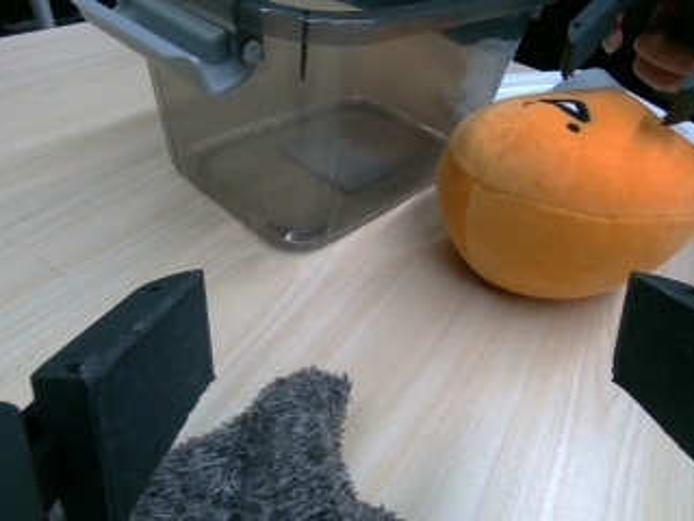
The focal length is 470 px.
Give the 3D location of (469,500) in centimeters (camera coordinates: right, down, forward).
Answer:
(4.7, 9.1, 17.6)

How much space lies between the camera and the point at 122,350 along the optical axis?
68 mm

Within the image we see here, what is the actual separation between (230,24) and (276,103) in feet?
0.12

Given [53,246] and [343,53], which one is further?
[53,246]

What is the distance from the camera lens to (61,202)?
0.893ft

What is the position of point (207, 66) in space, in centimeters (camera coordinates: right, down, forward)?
(-5.4, -7.5, 18.4)

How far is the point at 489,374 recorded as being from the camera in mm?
219

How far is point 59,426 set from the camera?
2.47 inches

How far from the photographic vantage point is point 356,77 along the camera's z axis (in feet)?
0.66

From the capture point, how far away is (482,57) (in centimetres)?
27.2

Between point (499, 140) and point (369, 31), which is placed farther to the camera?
point (499, 140)

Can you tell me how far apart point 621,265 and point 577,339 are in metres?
0.05

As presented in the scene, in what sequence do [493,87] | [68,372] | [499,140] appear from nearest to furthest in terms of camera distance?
[68,372] < [499,140] < [493,87]

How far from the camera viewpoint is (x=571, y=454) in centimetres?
19.3

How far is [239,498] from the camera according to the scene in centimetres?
14.2

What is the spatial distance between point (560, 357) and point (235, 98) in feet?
0.66

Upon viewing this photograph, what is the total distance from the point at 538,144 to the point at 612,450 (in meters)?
0.14

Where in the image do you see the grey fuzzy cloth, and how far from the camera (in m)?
(270, 465), 0.143 m
